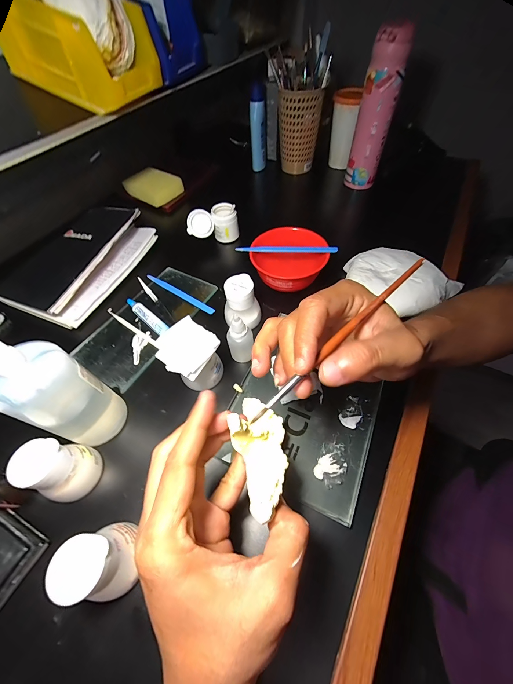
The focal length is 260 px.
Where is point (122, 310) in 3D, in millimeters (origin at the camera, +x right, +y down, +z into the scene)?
(-194, -45, 386)

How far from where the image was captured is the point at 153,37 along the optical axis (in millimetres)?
341

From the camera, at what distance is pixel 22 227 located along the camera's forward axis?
0.471m

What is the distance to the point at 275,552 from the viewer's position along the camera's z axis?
146mm

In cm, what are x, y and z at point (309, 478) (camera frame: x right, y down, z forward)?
(5.2, 13.3, 25.4)

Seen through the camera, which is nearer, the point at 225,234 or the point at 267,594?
the point at 267,594

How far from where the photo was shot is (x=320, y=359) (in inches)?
6.86

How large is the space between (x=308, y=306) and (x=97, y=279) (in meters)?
0.380

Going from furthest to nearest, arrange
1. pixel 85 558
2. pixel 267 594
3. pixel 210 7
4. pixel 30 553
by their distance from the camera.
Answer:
pixel 210 7 → pixel 30 553 → pixel 85 558 → pixel 267 594

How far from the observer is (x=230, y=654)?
0.124 meters

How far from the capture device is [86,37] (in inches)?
11.32

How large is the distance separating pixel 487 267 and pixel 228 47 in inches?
37.07

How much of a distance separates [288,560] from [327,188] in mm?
716

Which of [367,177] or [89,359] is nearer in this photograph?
[89,359]

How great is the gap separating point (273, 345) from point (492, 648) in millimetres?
396

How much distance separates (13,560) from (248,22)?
879 mm

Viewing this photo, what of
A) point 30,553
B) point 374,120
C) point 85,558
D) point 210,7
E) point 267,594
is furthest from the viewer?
point 210,7

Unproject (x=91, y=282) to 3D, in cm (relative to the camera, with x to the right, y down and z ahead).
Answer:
(-25.6, -9.3, 41.5)

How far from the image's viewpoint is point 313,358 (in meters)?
0.167

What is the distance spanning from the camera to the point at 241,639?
126 millimetres

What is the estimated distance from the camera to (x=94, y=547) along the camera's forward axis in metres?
0.188

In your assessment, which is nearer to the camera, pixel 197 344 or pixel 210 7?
pixel 197 344

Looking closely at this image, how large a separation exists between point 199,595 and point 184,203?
2.025 feet
